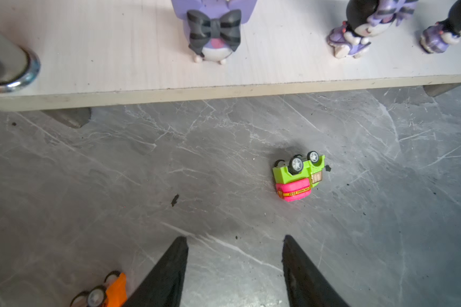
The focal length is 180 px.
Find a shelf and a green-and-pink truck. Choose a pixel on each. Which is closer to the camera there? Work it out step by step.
Shelf: at (124, 78), depth ≈ 11.9 cm
Green-and-pink truck: at (298, 175), depth ≈ 16.9 cm
Depths: 11.9 < 16.9
Answer: shelf
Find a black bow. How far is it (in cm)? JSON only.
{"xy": [214, 29], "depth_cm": 9.8}
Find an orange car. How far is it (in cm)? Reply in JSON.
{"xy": [107, 291], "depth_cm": 11.8}
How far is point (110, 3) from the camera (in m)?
0.131
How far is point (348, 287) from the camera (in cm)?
17.5
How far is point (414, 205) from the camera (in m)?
0.213
